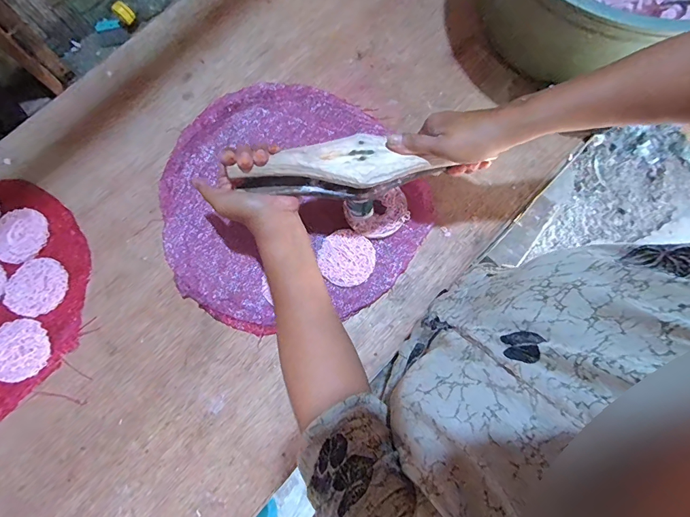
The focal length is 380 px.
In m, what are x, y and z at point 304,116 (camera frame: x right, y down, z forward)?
(-0.061, -0.213, 0.573)

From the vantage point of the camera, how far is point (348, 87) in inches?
23.35

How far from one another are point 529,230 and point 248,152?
1.224m

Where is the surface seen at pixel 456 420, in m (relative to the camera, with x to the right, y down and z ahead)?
(0.079, 0.115, 0.270)

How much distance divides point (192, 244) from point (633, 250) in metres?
0.488

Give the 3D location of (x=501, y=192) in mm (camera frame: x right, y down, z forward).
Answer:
(224, -95, 543)

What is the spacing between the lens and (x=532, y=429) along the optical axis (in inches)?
9.40

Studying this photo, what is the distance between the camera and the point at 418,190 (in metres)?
0.532

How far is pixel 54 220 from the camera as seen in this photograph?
54.5cm

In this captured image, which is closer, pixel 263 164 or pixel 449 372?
pixel 449 372

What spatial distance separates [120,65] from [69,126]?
0.420 ft

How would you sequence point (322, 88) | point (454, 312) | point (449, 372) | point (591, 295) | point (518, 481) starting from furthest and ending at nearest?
point (322, 88), point (454, 312), point (449, 372), point (591, 295), point (518, 481)

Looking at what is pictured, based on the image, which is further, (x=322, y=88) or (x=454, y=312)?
(x=322, y=88)

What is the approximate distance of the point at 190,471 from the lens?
0.457 m

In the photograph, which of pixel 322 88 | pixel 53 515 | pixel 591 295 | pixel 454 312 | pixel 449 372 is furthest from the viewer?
pixel 322 88

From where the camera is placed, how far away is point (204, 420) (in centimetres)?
47.2

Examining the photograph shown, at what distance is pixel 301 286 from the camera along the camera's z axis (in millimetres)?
409

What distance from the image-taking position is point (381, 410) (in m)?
0.364

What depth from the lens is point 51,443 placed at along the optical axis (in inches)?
18.22

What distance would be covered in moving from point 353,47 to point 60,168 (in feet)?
1.585

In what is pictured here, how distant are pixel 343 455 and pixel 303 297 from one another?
16.1cm

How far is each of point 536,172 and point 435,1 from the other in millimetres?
344

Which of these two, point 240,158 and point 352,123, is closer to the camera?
point 240,158
